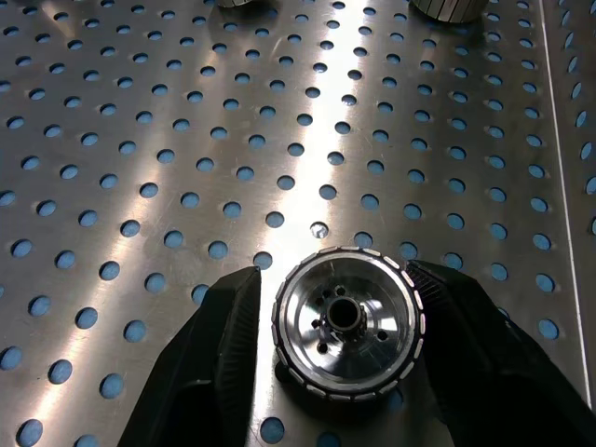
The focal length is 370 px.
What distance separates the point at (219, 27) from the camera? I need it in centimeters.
About 18.1 cm
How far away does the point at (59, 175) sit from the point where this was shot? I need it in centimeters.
About 13.7 cm
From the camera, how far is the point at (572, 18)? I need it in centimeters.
About 19.0 cm
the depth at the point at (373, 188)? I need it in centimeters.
About 13.9 cm
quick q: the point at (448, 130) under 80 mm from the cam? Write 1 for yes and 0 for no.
0
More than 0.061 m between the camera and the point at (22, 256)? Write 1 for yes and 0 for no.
1
